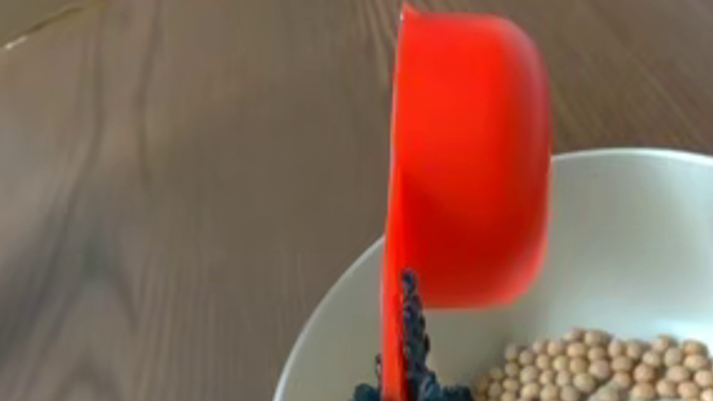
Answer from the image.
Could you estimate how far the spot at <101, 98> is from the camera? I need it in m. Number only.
0.721
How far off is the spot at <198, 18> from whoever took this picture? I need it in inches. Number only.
30.3
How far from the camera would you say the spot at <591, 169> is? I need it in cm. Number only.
26.1
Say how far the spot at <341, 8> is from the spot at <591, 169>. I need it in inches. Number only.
17.0
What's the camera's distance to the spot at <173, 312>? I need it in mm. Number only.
462
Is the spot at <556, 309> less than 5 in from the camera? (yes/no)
No
